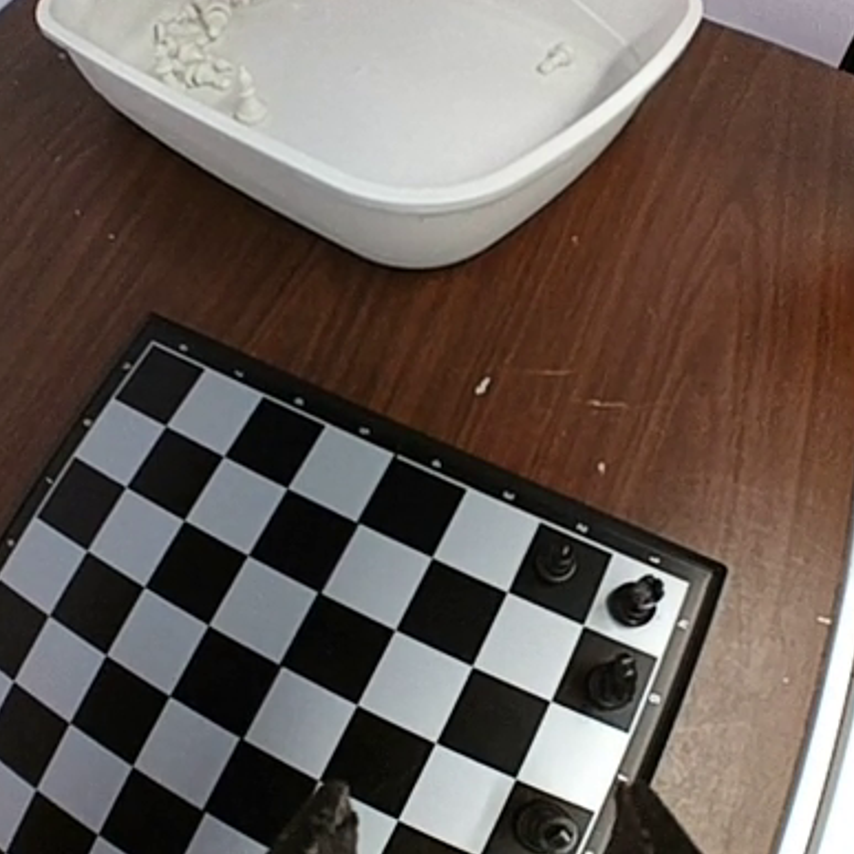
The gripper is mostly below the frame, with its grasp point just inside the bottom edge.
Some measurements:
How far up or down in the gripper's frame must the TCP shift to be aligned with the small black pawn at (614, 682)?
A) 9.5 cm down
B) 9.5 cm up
A) 9.5 cm down
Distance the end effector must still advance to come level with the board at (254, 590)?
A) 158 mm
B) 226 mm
A) 158 mm
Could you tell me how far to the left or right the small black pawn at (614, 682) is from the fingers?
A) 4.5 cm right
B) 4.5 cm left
A) 4.5 cm right
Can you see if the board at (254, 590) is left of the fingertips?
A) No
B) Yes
B) Yes
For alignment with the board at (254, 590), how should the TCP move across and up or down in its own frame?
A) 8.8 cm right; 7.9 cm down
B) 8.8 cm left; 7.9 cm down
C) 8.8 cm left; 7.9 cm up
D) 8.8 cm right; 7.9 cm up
B) 8.8 cm left; 7.9 cm down
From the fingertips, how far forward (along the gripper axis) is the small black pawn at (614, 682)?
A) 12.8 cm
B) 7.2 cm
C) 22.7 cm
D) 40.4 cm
A) 12.8 cm
